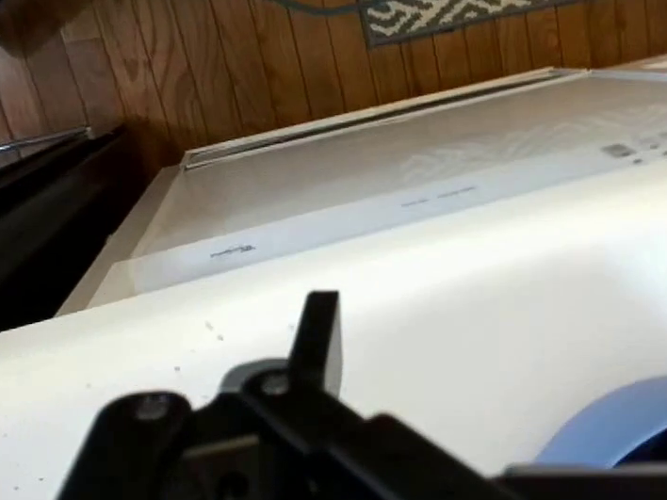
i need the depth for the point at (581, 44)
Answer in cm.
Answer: 118.4 centimetres.
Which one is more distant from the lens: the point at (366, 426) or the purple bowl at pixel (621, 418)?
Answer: The purple bowl at pixel (621, 418).
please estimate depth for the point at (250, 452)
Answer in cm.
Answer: 11.4 centimetres.
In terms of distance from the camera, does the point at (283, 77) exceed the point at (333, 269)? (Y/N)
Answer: Y.
